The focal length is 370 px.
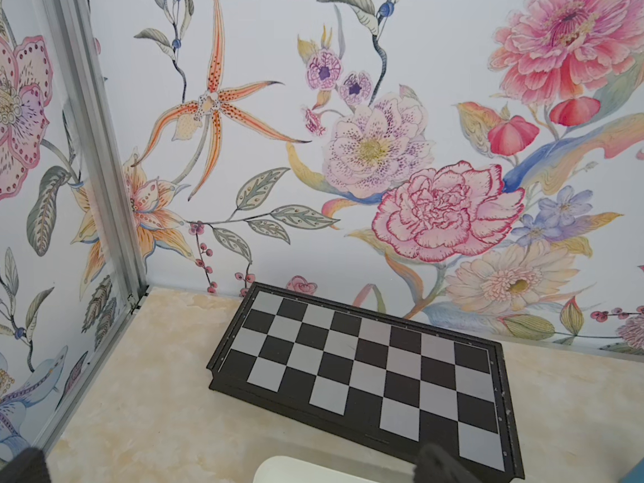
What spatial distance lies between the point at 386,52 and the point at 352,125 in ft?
0.243

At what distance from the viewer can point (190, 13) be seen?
15.52 inches

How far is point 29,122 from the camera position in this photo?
346 mm

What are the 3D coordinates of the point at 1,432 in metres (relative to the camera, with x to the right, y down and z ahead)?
(-0.352, 0.199, 0.338)

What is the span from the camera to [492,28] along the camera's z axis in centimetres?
40.7

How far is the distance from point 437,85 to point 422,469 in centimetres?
39.9

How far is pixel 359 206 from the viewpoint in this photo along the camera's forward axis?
50.6 cm

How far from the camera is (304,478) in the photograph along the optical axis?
35.3cm

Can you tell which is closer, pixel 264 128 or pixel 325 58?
pixel 325 58

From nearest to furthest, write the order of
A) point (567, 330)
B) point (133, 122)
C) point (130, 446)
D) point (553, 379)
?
1. point (130, 446)
2. point (133, 122)
3. point (553, 379)
4. point (567, 330)

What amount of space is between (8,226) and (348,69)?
393 mm

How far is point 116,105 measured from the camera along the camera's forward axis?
0.444m

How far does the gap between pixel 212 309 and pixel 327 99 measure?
313mm

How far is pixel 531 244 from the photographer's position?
0.523m

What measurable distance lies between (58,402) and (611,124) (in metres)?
0.695

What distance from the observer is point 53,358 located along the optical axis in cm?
41.3

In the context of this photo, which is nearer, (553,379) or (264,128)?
(264,128)

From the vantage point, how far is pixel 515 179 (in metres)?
0.482

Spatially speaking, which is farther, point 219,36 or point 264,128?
point 264,128

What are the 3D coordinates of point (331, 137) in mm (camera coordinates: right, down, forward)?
(5, -114, 462)

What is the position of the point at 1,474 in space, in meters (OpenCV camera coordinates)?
(-0.069, 0.048, 0.066)

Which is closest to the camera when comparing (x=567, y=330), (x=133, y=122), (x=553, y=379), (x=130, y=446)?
(x=130, y=446)

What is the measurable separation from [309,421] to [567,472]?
0.250 metres
